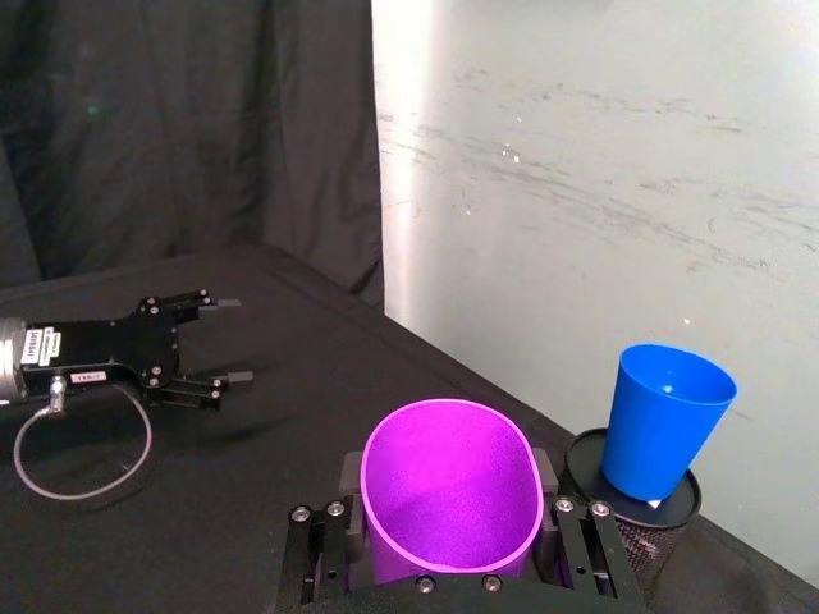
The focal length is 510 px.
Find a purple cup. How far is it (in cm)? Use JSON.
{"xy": [451, 479], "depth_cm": 17.2}
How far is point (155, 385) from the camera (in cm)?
35.6
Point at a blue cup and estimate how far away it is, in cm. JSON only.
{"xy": [644, 435], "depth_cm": 28.5}
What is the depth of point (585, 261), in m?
0.74
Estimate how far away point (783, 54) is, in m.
0.51
